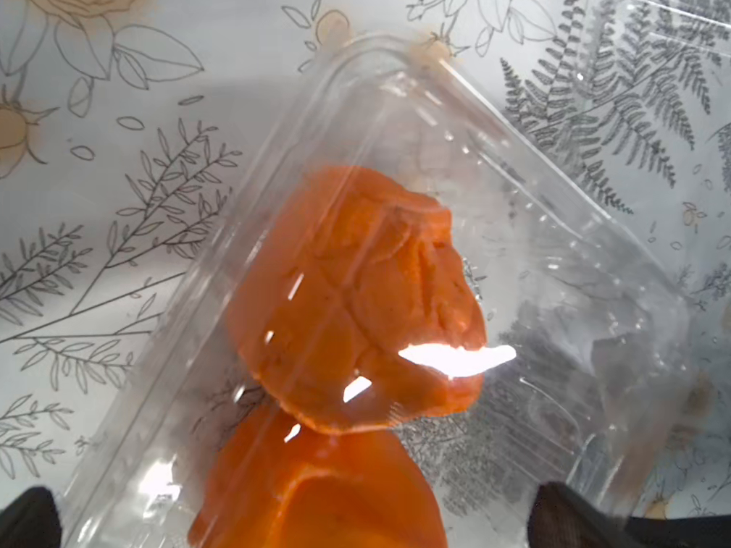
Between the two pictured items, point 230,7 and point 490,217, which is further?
point 490,217

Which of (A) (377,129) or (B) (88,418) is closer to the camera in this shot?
(B) (88,418)

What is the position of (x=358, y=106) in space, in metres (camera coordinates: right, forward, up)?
(-0.003, 0.164, 0.054)

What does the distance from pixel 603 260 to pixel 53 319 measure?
22.0 centimetres

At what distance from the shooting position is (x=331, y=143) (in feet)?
0.531

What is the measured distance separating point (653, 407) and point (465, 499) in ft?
0.371

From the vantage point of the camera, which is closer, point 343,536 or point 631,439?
point 343,536

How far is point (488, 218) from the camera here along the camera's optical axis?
0.656 feet

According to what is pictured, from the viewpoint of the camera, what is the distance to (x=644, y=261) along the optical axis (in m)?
0.249

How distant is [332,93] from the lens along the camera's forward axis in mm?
159

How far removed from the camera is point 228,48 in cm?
13.9

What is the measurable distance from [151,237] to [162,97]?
1.54 inches

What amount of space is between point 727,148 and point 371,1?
0.201 metres

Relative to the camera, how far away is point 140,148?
13.2 cm

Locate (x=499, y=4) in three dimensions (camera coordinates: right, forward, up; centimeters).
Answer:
(4.8, 18.4, 9.4)

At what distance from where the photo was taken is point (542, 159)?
0.208 m

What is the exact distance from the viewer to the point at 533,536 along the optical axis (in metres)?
0.106

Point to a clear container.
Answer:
(564, 265)
